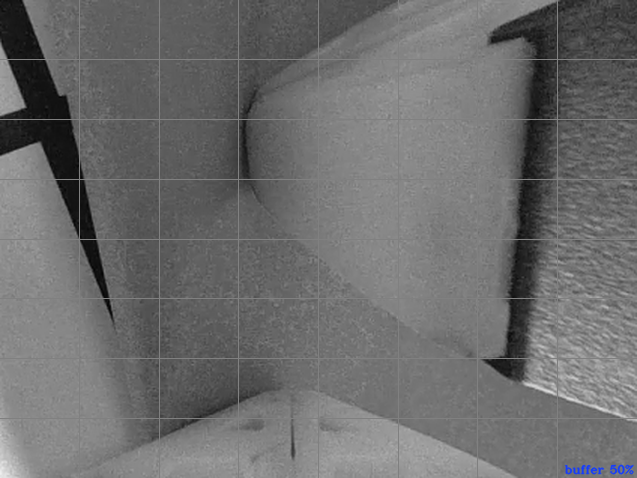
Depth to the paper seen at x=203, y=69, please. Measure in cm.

7.4

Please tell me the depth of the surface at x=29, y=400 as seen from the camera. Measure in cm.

6.9

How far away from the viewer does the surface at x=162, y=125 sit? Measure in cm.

7.1

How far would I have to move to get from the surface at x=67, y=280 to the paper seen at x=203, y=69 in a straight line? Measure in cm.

3.1

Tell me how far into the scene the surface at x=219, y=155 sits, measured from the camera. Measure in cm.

7.8

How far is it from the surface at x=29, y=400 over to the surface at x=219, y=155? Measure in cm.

3.8

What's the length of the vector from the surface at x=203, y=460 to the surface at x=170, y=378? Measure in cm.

1.2

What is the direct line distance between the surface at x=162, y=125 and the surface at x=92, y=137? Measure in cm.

0.9

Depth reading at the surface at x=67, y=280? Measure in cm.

7.0

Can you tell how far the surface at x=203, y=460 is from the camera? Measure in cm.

7.2

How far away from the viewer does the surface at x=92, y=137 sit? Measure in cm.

6.6

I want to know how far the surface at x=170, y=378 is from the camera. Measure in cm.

7.8

